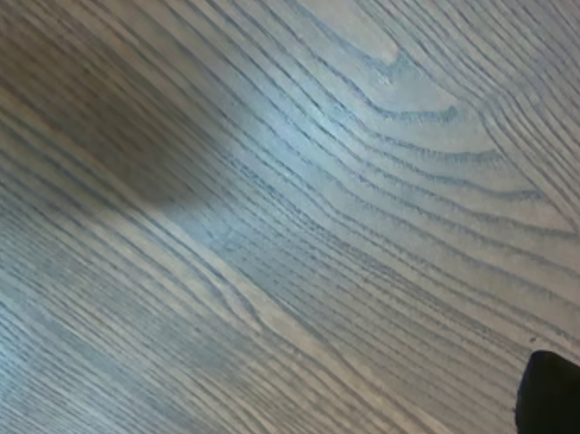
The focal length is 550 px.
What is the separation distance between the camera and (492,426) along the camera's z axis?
12.36 inches

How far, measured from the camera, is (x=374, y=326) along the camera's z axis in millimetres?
279

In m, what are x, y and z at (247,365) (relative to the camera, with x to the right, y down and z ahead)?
(-0.021, 0.072, 0.269)

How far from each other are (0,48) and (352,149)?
6.04 inches

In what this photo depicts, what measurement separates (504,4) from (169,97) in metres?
0.151

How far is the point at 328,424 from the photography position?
0.290 meters

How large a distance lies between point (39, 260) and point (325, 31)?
0.518 ft

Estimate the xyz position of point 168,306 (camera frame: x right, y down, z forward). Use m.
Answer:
(-0.056, 0.041, 0.250)

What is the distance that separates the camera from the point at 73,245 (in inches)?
9.11

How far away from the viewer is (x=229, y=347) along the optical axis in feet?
0.865

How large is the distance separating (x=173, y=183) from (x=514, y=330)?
0.625 ft

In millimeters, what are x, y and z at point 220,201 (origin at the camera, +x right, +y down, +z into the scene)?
(-31, -7, 242)

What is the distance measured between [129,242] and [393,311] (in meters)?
0.132

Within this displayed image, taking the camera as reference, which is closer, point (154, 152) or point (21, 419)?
point (154, 152)

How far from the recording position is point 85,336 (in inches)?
9.65

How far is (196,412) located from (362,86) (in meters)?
0.173

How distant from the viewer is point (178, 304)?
0.824 feet

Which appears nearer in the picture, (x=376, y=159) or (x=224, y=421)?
(x=376, y=159)

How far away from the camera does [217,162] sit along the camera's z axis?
236 millimetres

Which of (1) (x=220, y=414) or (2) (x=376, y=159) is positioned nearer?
(2) (x=376, y=159)

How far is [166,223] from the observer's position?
0.239 meters
